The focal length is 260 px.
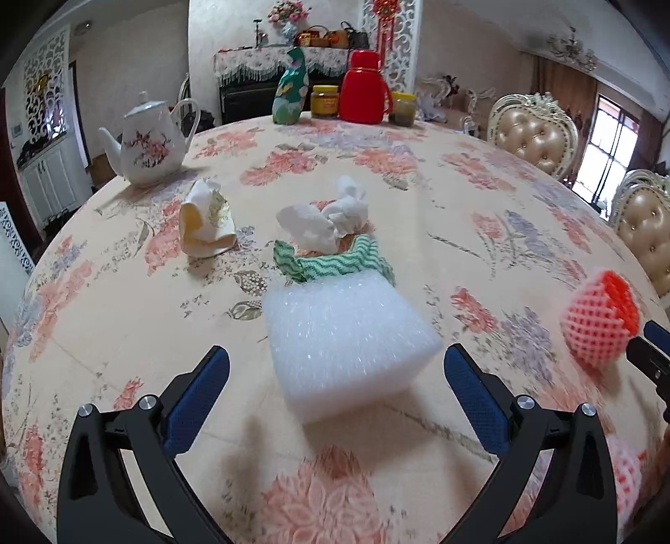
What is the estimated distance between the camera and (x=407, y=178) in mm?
374

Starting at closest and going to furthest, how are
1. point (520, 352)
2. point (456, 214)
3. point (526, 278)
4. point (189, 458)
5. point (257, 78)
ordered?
point (189, 458) < point (520, 352) < point (526, 278) < point (456, 214) < point (257, 78)

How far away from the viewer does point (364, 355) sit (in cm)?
9.5

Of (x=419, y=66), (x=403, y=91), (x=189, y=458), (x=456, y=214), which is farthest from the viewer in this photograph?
(x=419, y=66)

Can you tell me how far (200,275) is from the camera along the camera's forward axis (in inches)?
7.99

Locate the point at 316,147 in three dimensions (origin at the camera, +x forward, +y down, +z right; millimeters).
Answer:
(465, -255, -41)

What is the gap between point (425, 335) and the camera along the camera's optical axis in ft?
0.33

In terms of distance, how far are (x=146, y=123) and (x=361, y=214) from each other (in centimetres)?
37.1

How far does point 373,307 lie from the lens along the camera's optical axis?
4.35 inches

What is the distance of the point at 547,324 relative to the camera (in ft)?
0.59

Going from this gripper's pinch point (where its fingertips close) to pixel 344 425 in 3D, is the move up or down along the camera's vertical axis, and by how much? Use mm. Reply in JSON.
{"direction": "down", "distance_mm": 49}

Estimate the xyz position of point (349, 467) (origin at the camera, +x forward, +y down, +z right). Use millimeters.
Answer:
(109, 101, 6)

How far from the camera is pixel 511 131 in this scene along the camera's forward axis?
0.95 m

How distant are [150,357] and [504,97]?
1.67 metres

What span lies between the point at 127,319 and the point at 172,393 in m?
0.15

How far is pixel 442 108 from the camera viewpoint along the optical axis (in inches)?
105.03

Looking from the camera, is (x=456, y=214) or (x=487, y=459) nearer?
(x=487, y=459)

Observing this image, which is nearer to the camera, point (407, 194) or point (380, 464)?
point (380, 464)

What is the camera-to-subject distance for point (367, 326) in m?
0.10

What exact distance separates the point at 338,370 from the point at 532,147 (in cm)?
142.0

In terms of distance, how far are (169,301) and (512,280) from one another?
321 millimetres

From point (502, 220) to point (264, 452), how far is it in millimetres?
383

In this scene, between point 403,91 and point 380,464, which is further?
point 403,91

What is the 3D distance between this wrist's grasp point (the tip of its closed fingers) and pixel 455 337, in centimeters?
9.7

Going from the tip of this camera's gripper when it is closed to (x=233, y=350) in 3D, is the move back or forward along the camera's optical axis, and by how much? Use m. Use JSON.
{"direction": "forward", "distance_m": 0.026}

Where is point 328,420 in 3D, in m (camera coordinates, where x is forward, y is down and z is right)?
(0.128, 0.081, -0.005)

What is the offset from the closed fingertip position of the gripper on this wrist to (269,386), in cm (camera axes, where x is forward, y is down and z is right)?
(1.1, 3.1, -4.0)
